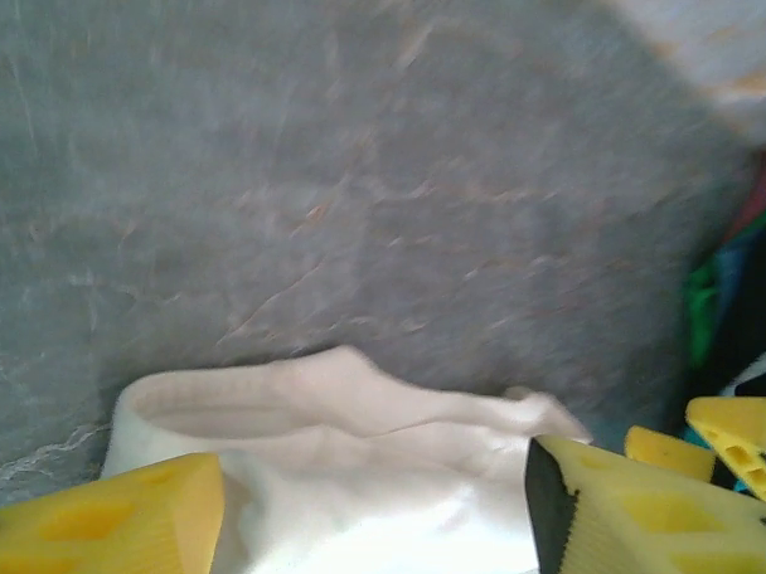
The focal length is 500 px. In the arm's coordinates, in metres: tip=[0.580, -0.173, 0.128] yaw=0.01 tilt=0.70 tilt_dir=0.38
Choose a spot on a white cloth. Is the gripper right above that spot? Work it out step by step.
White cloth: at (364, 475)
Spot straight below the gripper: (192, 332)
Gap right in the picture ≈ 0.041 m
Gap up in the picture ≈ -0.050 m
Picture right, in the arm's axes = (cos(yaw), sin(yaw)) = (cos(0.01), sin(0.01)) = (1.000, 0.010)
Picture up, in the arm's axes = (-sin(yaw), cos(yaw)) = (-0.010, 1.000)
Move = gap right × picture right + gap up × picture up = 0.041 × (1.000, 0.010) + (-0.050) × (-0.010, 1.000) = (0.042, -0.050) m
New position = tip + move = (0.580, -0.173) + (0.042, -0.050) = (0.622, -0.223) m
Distance to move = √(0.042² + (-0.050)²) = 0.065 m
Lined up (within 0.02 m)? 0.065 ≥ 0.02, so no
